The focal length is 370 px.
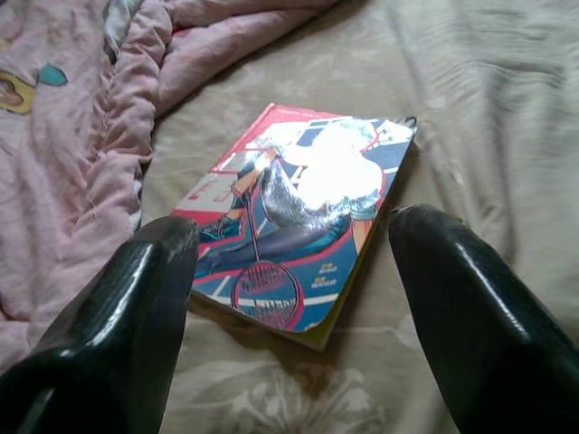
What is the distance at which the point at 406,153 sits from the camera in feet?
0.855

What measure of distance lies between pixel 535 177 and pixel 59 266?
1.058ft

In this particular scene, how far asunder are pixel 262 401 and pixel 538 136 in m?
0.272

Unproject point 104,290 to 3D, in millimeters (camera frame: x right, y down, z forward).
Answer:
(-31, 13, 60)

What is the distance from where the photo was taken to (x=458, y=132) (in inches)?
11.08

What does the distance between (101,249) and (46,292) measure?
0.127 ft

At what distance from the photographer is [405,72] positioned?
0.351 m

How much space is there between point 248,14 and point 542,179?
363 mm

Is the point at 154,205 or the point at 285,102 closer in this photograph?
the point at 154,205

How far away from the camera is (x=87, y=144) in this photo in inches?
11.91

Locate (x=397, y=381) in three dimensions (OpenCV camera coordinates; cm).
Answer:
(5.5, 8.3, 17.7)

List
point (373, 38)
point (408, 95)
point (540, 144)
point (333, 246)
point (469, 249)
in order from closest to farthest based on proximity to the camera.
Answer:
1. point (469, 249)
2. point (333, 246)
3. point (540, 144)
4. point (408, 95)
5. point (373, 38)

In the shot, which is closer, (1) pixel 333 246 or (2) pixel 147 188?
(1) pixel 333 246

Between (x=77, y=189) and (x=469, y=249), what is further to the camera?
(x=77, y=189)

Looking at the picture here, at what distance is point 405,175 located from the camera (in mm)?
259

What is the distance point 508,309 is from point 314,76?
13.84 inches

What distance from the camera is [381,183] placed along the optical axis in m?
0.242

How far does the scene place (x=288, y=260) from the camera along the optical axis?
21.5 cm

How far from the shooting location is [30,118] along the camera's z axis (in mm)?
314

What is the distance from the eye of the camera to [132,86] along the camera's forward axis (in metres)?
0.327

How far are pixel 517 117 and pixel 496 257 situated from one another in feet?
0.910

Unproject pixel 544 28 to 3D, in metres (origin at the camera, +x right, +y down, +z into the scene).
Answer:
(0.273, -0.198, 0.374)

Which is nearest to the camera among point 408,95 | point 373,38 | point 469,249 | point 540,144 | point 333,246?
point 469,249
